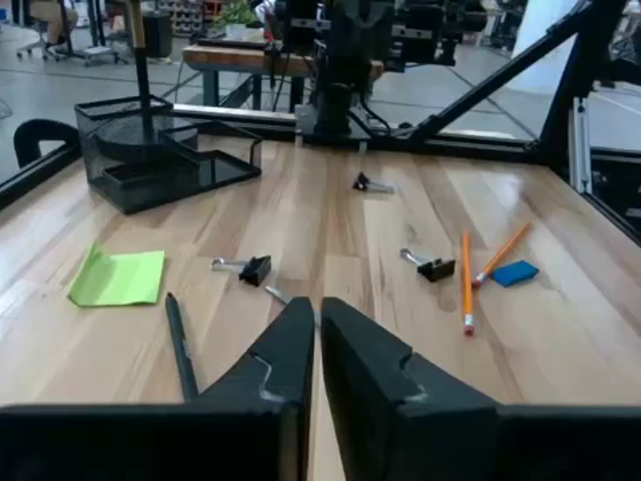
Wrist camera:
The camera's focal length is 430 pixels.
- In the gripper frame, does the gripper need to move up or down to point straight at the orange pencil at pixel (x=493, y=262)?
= down
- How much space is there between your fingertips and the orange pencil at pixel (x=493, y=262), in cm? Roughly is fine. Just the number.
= 39
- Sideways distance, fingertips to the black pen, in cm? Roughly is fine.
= 10 left
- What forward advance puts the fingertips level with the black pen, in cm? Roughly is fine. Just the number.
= 21
